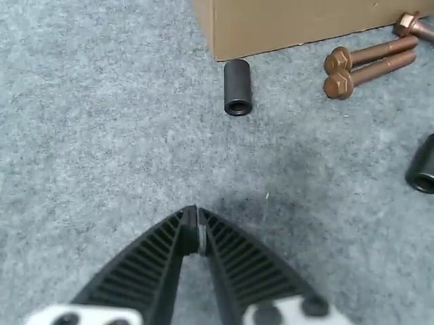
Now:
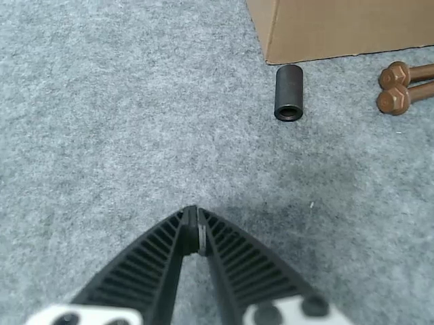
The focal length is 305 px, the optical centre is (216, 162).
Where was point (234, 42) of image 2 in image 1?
[182, 41]
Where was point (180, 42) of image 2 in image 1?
[126, 47]
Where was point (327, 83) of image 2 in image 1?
[275, 74]
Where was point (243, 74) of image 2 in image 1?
[193, 73]
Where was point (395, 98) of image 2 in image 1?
[338, 83]
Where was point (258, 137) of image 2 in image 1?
[211, 134]
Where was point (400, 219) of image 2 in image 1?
[353, 199]
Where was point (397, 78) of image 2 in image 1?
[339, 63]
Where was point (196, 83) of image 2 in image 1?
[146, 86]
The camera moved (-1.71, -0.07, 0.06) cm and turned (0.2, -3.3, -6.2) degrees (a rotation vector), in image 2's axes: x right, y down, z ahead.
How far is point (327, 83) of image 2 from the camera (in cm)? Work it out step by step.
Same point in image 1: (275, 74)
Lens distortion: small
Without the rotation = (275, 74) rotated by (-0.2, 3.3, 6.2) degrees = (303, 82)
Shift in x = 303 - 327 = -24 px
Pixels from centre = 303 - 216 = 87 px
Depth = (focal length * move right - pixels from centre * move ahead) / shift = (305 * (-1.71) - 87 * 0.06) / (-24) = (-521.55 - 5.22) / (-24) = -526.77 / (-24) = 21.9 cm
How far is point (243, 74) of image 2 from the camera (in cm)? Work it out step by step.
Same point in image 1: (193, 73)
Lens distortion: small
Without the rotation = (193, 73) rotated by (-0.2, 3.3, 6.2) degrees = (220, 73)
Shift in x = 220 - 243 = -23 px
Pixels from centre = 220 - 216 = 4 px
Depth = (focal length * move right - pixels from centre * move ahead) / shift = (305 * (-1.71) - 4 * 0.06) / (-23) = (-521.55 - 0.24) / (-23) = -521.79 / (-23) = 22.7 cm
